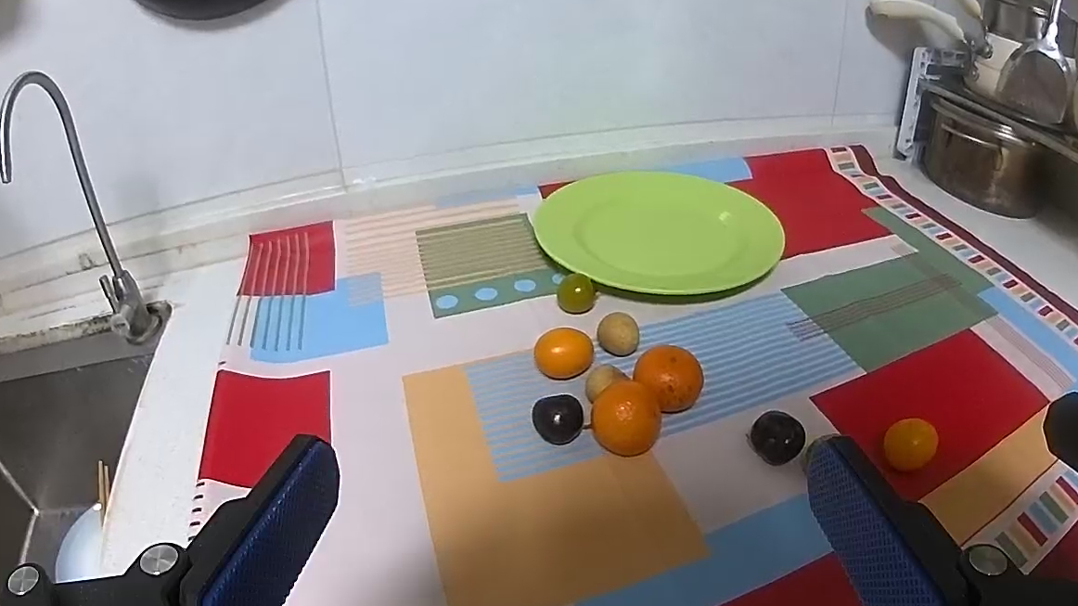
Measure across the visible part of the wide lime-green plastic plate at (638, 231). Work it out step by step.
Physical size ≈ 21.7 cm
Edge pixels: (534, 226), (784, 240)
Apparent size = √((784 − 534)² + (240 − 226)²) = 250 px
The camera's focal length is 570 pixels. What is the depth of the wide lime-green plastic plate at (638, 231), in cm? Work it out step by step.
Depth = focal length × physical size ÷ apparent size = 570 × 21.7 ÷ 250 = 49.5 cm
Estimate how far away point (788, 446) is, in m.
0.283
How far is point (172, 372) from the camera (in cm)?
35.3
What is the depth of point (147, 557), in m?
0.060
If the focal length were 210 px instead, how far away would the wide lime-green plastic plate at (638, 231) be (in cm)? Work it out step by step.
Depth = focal length × physical size ÷ apparent size = 210 × 21.7 ÷ 250 = 18.2 cm
